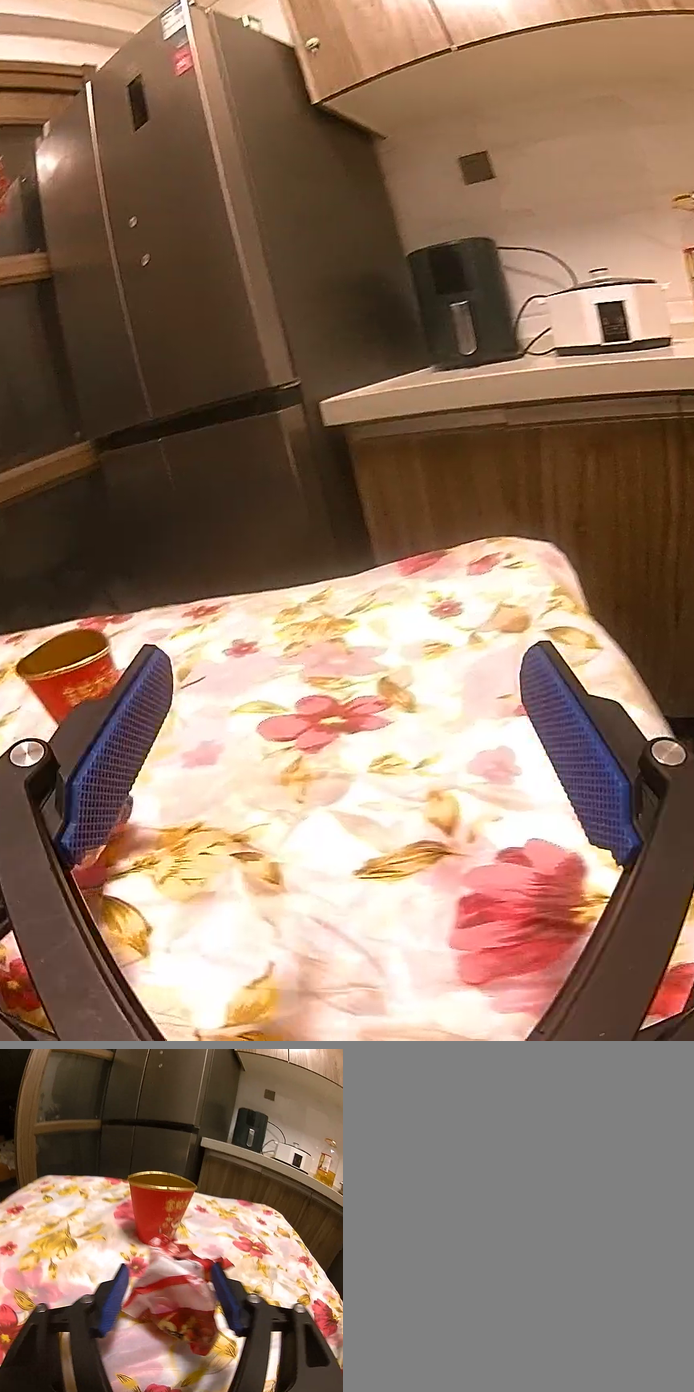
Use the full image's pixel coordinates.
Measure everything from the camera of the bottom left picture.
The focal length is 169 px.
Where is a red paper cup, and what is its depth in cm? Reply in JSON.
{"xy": [161, 1206], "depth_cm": 18.8}
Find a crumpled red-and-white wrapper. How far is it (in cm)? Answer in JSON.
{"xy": [172, 1297], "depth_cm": 10.1}
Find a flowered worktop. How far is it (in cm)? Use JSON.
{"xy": [34, 1242], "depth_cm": 16.7}
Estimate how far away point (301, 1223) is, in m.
0.670
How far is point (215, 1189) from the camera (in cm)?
87.4
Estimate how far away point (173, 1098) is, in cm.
65.1
